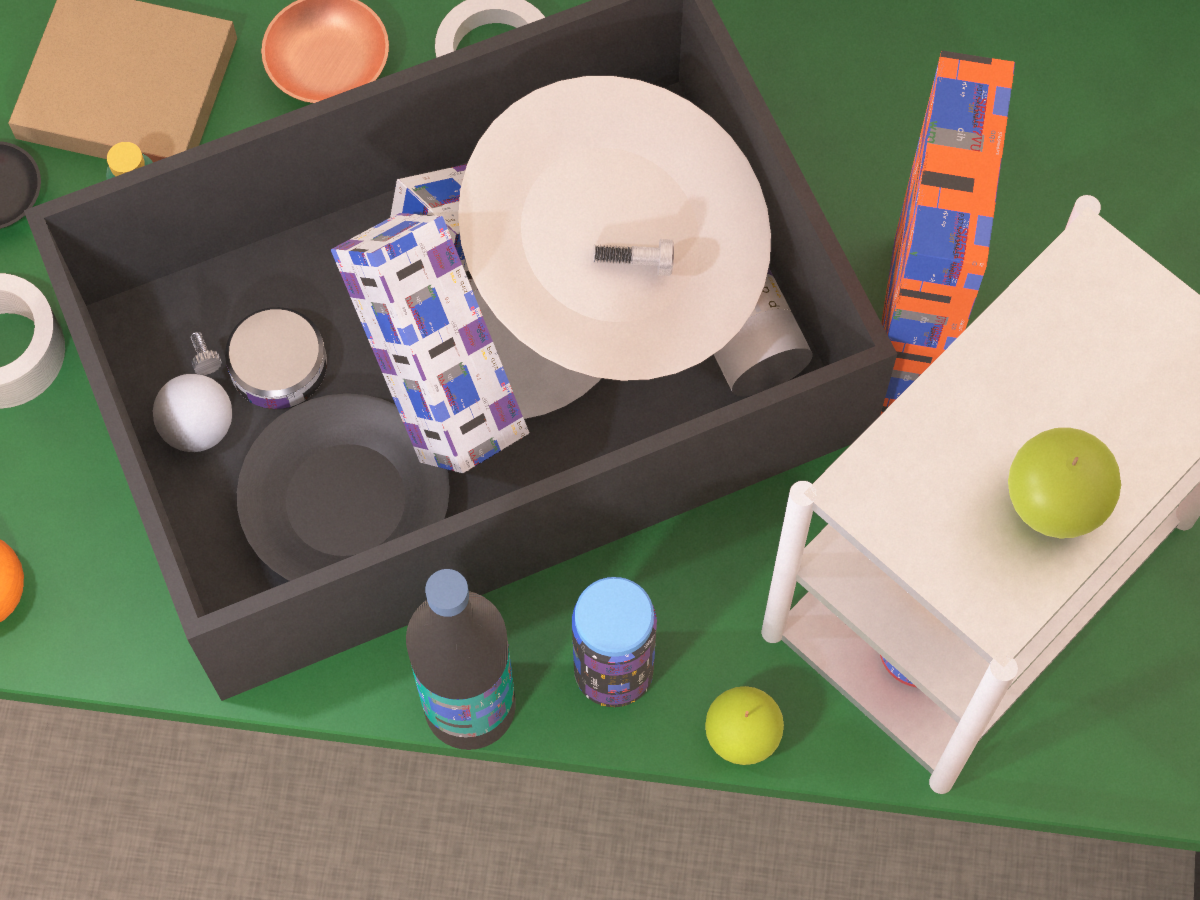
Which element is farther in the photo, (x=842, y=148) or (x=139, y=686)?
(x=842, y=148)

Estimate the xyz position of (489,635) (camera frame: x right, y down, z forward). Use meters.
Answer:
(-0.082, 0.138, 1.730)

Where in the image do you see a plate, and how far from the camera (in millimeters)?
(614, 193), 1957 millimeters

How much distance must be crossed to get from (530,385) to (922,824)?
3.131 feet

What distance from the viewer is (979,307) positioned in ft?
6.769

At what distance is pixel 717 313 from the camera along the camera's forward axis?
1.939m

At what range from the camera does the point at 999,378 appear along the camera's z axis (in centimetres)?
168.2

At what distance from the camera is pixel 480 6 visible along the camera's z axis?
7.063ft

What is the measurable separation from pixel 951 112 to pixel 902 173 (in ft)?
1.108

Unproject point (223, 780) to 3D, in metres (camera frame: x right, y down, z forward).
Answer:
(-0.442, 0.388, 2.737)

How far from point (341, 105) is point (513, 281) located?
0.695 ft

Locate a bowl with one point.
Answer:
(324,48)

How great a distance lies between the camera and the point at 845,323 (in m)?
1.921

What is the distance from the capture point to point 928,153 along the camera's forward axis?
1.763m

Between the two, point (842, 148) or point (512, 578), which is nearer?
point (512, 578)

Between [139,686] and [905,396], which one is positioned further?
[139,686]

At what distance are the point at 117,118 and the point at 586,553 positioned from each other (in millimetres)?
587

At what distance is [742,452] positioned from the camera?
1917 mm

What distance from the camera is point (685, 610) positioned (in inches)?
77.12
